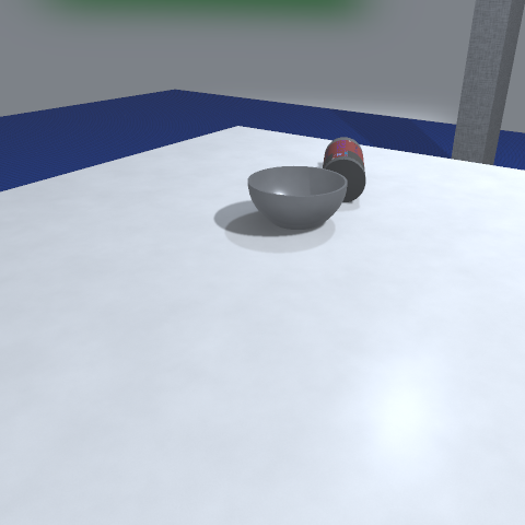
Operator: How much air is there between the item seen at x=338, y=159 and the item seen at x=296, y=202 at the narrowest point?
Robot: About 1.4 centimetres.
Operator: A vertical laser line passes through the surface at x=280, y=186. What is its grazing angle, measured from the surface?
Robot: About 25°.
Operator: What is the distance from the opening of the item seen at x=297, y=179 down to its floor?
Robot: About 4.8 centimetres.
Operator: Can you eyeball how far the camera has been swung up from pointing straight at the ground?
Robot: About 63°.
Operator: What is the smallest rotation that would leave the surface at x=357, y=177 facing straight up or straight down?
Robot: About 90°.
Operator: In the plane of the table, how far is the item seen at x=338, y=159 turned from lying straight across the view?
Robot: About 81°.
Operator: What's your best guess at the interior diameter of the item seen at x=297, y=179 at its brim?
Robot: About 11.5 centimetres.
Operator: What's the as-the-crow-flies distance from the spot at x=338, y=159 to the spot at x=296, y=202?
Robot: About 14.1 centimetres.
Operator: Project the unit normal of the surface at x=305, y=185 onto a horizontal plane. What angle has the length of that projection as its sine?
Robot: About 66°.
